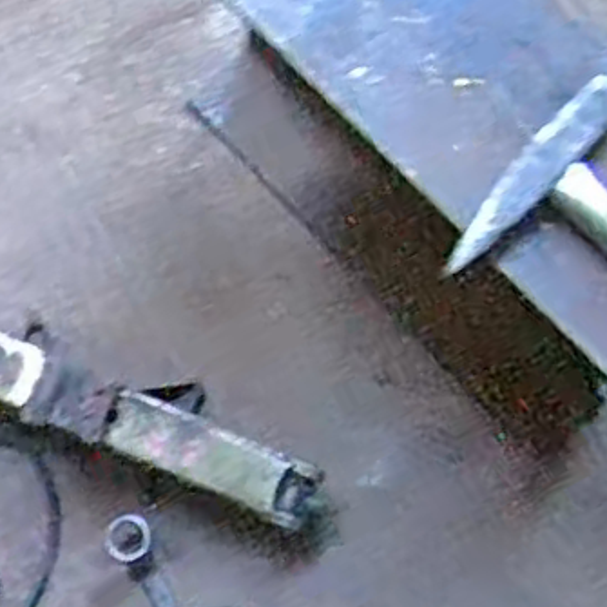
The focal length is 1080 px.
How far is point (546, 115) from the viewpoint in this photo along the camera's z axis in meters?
0.524

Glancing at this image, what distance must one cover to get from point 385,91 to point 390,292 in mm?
248

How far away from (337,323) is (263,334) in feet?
0.173

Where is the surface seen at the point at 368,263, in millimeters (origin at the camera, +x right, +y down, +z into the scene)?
(45, -29, 759)

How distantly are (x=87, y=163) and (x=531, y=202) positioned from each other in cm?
38.0

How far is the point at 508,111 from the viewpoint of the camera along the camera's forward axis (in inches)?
20.84

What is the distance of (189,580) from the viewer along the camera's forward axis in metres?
0.715

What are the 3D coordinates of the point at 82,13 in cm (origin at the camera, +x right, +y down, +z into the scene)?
(-16.7, -21.9, 78.8)

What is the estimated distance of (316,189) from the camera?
2.509 feet

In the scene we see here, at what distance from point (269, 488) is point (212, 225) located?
20.0 cm

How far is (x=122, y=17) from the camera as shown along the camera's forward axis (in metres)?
0.787

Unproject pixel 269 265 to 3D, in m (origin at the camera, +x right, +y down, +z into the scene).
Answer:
(-0.025, -0.028, 0.768)

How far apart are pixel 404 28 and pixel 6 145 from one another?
13.85 inches

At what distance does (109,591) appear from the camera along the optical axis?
715 mm

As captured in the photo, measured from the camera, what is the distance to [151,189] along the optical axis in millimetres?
773

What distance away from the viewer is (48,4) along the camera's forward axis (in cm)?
78.8

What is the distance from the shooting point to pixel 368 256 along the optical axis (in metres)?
0.759
